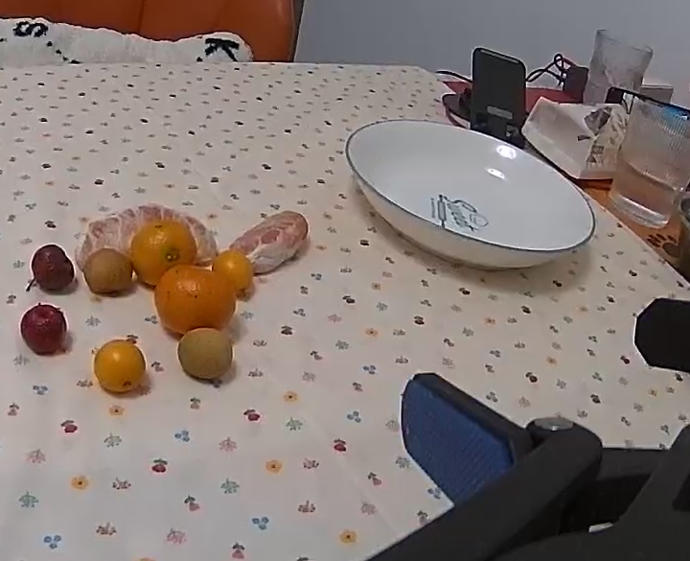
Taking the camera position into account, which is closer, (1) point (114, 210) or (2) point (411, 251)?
(1) point (114, 210)

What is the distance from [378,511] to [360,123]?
458 millimetres

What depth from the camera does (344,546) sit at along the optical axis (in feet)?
0.987

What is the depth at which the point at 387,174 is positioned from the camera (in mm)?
584

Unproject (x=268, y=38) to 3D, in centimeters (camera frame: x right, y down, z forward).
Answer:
(-9.9, -33.6, 95.5)

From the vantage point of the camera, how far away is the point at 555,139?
0.706m

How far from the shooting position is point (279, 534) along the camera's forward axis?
11.68 inches

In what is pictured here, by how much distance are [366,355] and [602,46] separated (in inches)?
23.10

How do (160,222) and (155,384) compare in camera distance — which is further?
(160,222)

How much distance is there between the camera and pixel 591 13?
47.30 inches

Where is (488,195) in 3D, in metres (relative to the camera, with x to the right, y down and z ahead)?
(0.125, -0.071, 0.607)

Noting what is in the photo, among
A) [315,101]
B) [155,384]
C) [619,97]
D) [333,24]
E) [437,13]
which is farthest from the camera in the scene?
[333,24]

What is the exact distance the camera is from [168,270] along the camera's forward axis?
378 millimetres

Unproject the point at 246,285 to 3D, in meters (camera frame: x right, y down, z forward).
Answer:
(-0.058, 0.003, 0.422)

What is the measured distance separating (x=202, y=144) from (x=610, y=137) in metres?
0.411

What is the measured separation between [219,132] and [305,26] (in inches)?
62.86

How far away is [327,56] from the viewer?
199.9 centimetres

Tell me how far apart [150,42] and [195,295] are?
703mm

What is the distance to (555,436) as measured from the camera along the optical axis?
97mm

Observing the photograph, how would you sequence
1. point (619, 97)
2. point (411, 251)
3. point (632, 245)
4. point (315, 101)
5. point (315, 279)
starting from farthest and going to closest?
point (619, 97), point (315, 101), point (632, 245), point (411, 251), point (315, 279)

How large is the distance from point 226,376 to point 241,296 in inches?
2.81

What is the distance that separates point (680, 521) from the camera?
0.073 metres

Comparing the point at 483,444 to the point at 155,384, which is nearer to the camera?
the point at 483,444
